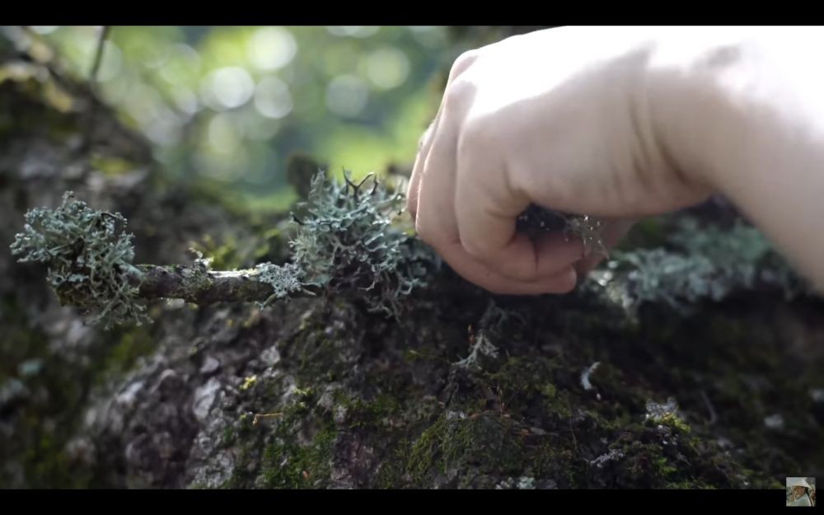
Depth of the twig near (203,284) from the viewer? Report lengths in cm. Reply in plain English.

It's about 29.3 cm away.

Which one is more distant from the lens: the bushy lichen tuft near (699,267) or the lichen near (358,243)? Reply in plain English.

The bushy lichen tuft.

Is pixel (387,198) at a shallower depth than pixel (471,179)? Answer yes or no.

No.

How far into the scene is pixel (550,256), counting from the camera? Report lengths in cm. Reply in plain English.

It's about 29.9 cm away.

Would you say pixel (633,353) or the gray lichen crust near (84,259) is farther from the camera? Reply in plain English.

I'd go with pixel (633,353).

